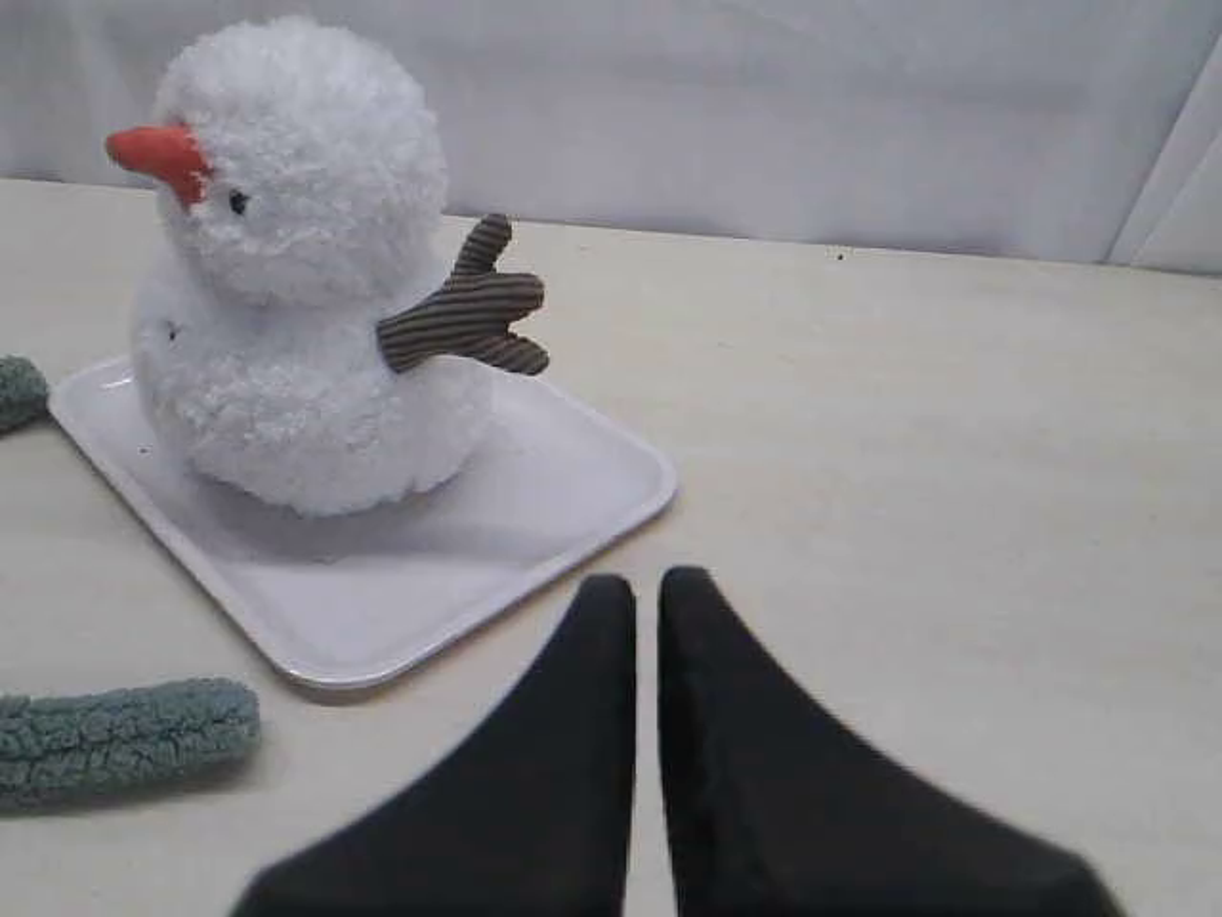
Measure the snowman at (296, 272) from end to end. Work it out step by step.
Physical size ≈ 18.2 cm
Endpoints: (166, 73), (435, 486)
Size in pixels = √((435 − 166)² + (486 − 73)²) = 493 px
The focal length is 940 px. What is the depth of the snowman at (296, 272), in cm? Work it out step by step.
Distance = focal length × physical size / size in pixels = 940 × 18.2 / 493 = 34.7 cm
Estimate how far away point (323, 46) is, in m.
0.326
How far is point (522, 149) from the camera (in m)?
0.681
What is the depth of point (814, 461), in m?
0.464
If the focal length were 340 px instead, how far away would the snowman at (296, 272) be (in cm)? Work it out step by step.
Distance = focal length × physical size / size in pixels = 340 × 18.2 / 493 = 12.6 cm
